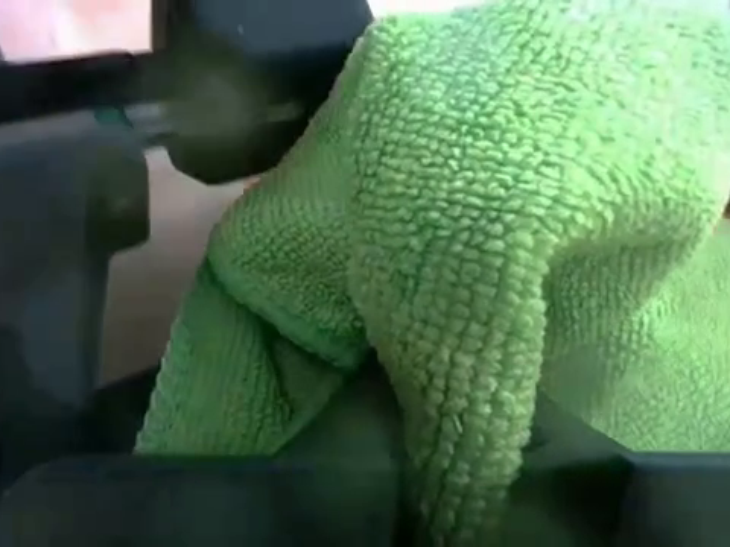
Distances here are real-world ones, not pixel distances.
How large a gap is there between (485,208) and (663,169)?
2.9cm

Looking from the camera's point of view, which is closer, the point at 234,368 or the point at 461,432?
the point at 461,432

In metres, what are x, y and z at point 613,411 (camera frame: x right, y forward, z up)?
(0.055, 0.106, -0.030)

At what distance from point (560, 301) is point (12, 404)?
93 mm

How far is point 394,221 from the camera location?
69 millimetres

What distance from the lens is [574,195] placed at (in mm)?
65

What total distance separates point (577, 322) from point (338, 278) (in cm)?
4.3

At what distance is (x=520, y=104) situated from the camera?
0.069 meters

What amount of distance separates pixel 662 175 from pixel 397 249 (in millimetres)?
40

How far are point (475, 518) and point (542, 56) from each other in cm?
6.4

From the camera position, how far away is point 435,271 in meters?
0.066

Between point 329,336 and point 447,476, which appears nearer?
point 447,476

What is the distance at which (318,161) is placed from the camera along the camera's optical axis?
0.084 m

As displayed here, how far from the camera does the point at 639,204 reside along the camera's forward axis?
6.9 centimetres

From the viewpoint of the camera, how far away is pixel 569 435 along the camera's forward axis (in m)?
0.064

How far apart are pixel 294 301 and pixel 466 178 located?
0.038 m

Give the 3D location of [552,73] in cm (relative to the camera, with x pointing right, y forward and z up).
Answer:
(2.7, 7.0, 2.9)

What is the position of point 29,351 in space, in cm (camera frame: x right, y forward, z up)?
(-5.4, 8.1, -1.3)

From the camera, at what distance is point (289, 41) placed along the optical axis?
0.285ft

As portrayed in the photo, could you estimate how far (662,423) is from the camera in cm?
11.0

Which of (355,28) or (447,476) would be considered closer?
(447,476)
